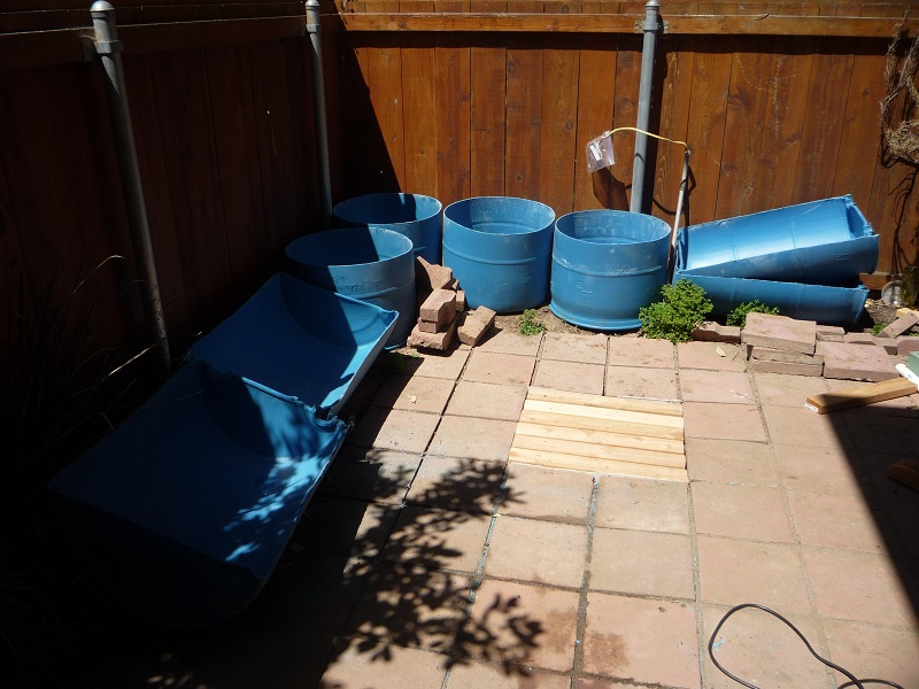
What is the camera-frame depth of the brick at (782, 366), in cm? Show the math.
Edges: (750, 366), (822, 369)
True size across the view ≈ 32.6 cm
Apparent size = √((822 - 750)² + (369 - 366)²) = 72 px
Focal length ≈ 800 px
Depth = focal length × true size / apparent size = 800 × 32.6 / 72 = 362.2 cm
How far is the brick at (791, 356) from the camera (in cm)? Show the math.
Edges: (750, 352), (823, 362)
True size across the view ≈ 33.3 cm
Apparent size = √((823 - 750)² + (362 - 352)²) = 74 px
Depth = focal length × true size / apparent size = 800 × 33.3 / 74 = 360.0 cm
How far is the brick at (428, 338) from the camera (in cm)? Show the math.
Edges: (408, 336), (453, 337)
True size across the view ≈ 21.6 cm
Apparent size = √((453 - 408)² + (337 - 336)²) = 45 px
Depth = focal length × true size / apparent size = 800 × 21.6 / 45 = 384.0 cm
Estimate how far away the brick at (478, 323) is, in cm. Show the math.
Edges: (488, 308), (463, 344)
True size across the view ≈ 21.5 cm
Apparent size = √((488 - 463)² + (344 - 308)²) = 44 px
Depth = focal length × true size / apparent size = 800 × 21.5 / 44 = 390.9 cm
